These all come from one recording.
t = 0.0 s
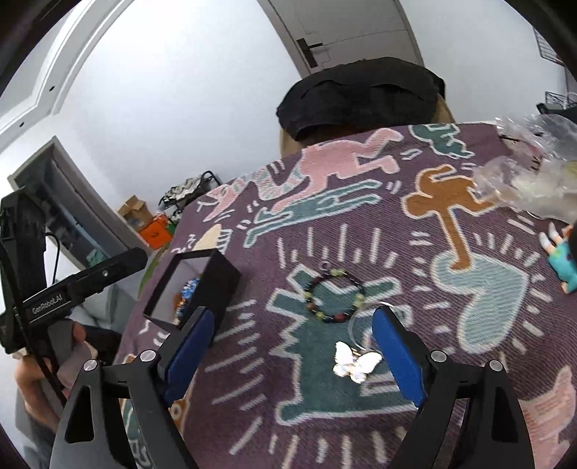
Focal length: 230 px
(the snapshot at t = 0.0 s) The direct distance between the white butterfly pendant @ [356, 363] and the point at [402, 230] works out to 6.4 inches.
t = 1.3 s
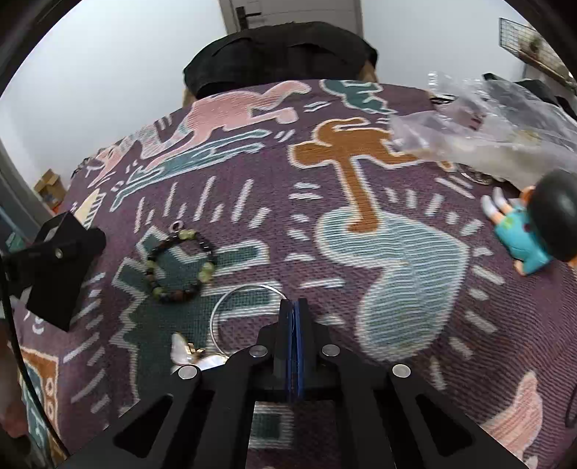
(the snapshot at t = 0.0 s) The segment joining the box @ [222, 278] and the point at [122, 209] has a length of 105.3 inches.
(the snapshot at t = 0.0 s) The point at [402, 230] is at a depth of 9.8 inches.
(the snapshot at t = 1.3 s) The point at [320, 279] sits 5.4 inches from the camera.
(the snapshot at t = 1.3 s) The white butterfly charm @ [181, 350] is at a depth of 4.5 inches.
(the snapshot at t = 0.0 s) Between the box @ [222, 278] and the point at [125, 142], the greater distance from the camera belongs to the point at [125, 142].
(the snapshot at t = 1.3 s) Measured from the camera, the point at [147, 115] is 51.0 inches away.
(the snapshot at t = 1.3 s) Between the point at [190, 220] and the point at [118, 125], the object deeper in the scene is the point at [118, 125].
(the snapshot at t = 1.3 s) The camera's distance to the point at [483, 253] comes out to 4.9 inches.
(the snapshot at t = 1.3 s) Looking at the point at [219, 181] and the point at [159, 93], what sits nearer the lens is the point at [219, 181].
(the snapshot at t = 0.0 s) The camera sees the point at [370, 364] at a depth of 6.2 inches.
